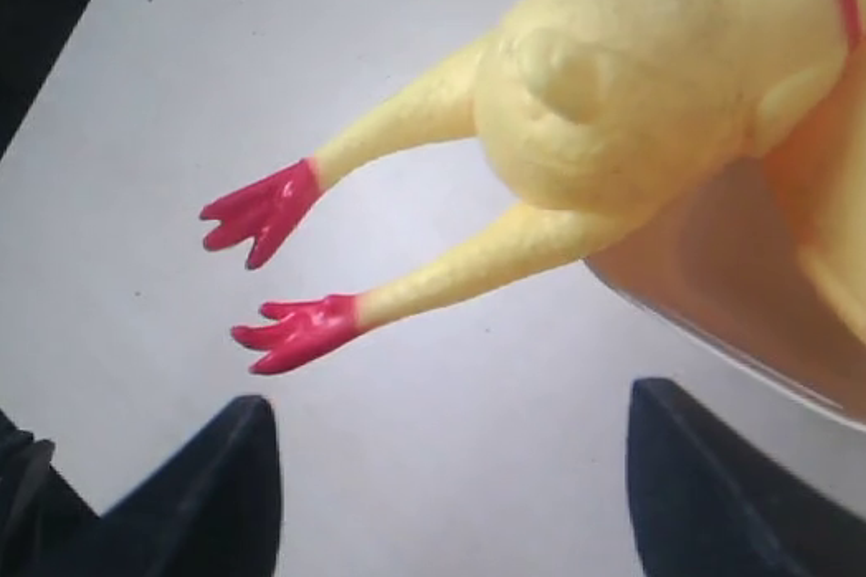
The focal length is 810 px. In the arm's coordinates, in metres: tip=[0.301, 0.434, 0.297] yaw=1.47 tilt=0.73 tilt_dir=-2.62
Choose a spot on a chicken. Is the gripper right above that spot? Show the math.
Chicken: pixel (645, 98)
Spot straight below the gripper: (730, 427)
Error right in the image: about 0.009 m, after correcting for the viewing angle (in raw pixels, the point is left of the landing spot)
Error up in the image: about 0.092 m
Image right, in the arm's axes = (cos(yaw), sin(yaw)) = (cos(1.47), sin(1.47)) = (0.101, 0.995)
Image up, in the arm's axes = (-sin(yaw), cos(yaw)) = (-0.995, 0.101)
Move = error right * image right + error up * image up = 0.009 * (0.101, 0.995) + 0.092 * (-0.995, 0.101) = (-0.091, 0.018) m
New position = tip + move = (0.301, 0.434) + (-0.091, 0.018) = (0.210, 0.452) m
Length of the move = sqrt((-0.091)^2 + 0.018^2) = 0.093 m
Lined up (within 0.02 m)? 0.093 >= 0.02, so no
